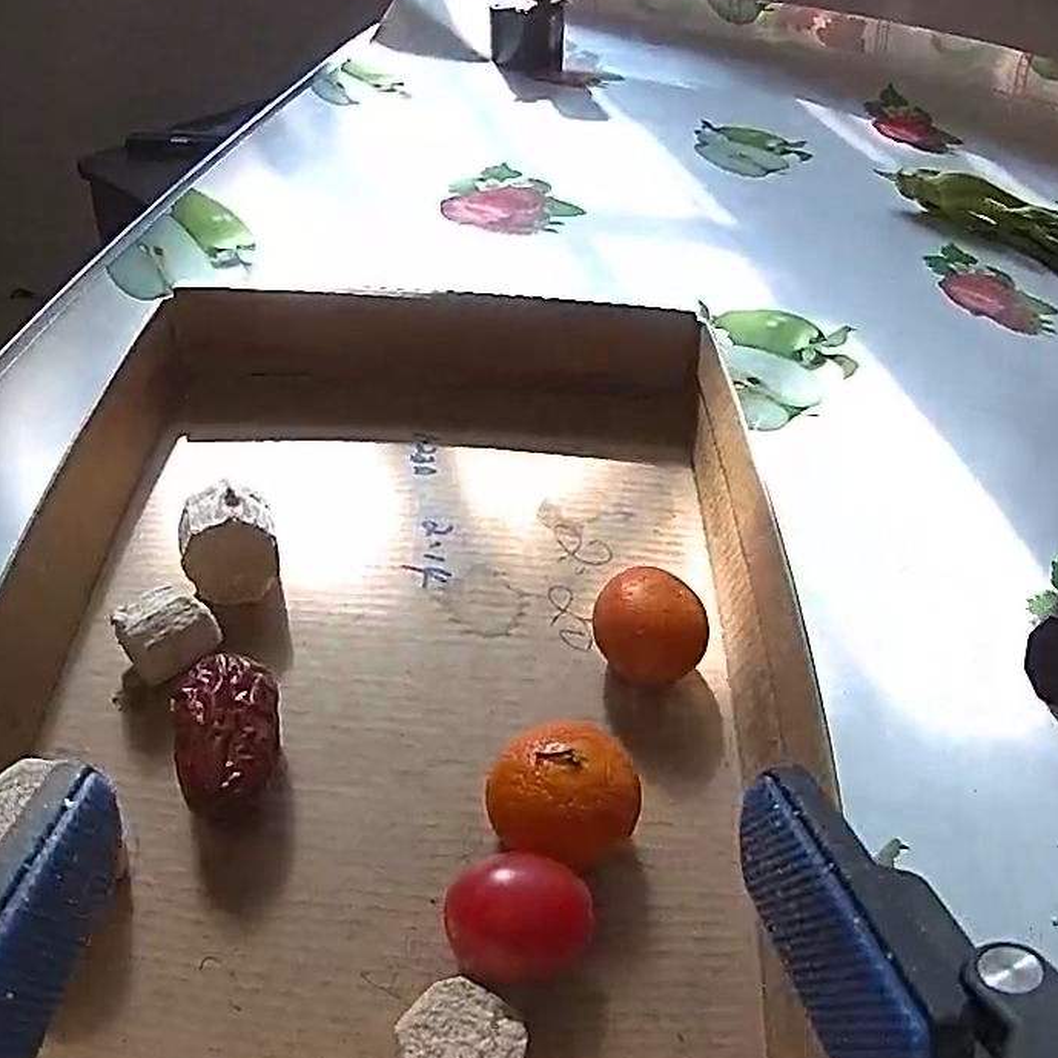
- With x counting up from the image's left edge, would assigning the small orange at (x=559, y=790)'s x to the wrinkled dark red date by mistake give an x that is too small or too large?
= too large
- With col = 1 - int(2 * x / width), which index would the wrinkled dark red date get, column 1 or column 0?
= column 1
